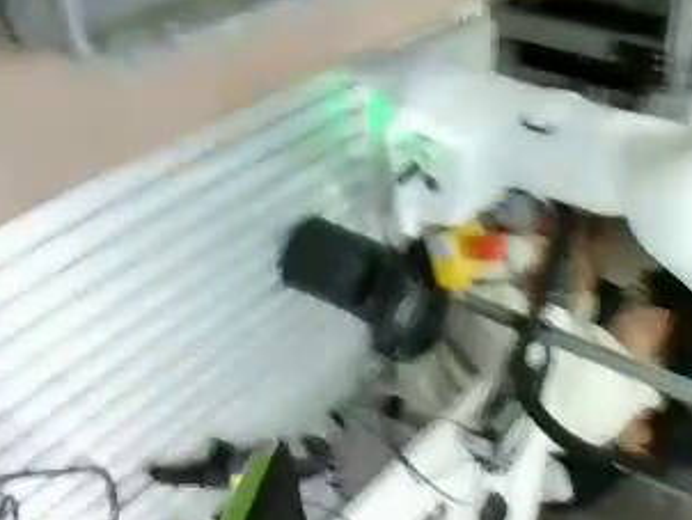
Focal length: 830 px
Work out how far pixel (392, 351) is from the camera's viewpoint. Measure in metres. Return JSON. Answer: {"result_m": 1.056}
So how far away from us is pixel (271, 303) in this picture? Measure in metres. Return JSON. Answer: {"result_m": 0.855}
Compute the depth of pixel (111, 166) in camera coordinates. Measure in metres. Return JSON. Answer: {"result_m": 0.457}
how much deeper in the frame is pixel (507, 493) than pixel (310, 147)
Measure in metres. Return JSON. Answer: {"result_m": 0.505}
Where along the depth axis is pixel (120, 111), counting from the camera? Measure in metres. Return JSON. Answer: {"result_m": 0.449}
